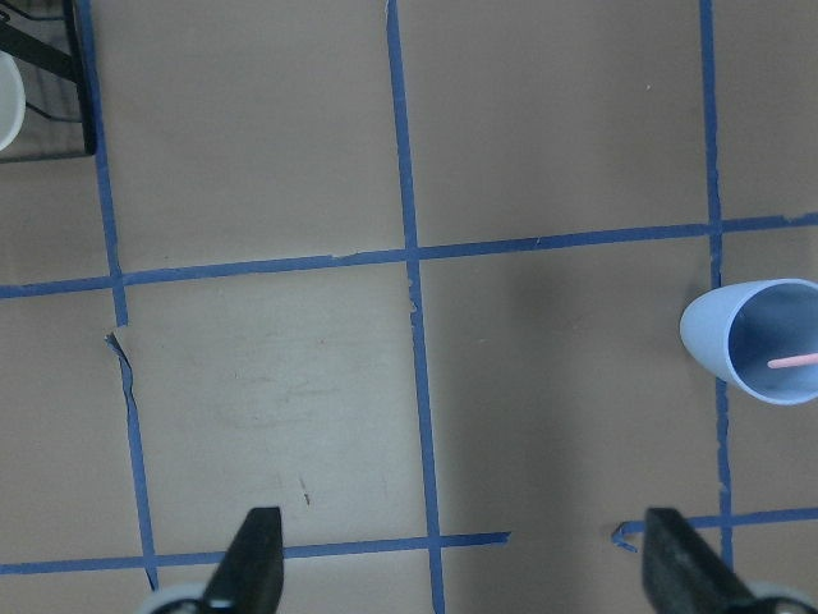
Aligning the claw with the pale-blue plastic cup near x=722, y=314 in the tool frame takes 19cm right and 3cm up.
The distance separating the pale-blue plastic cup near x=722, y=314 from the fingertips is 30cm.
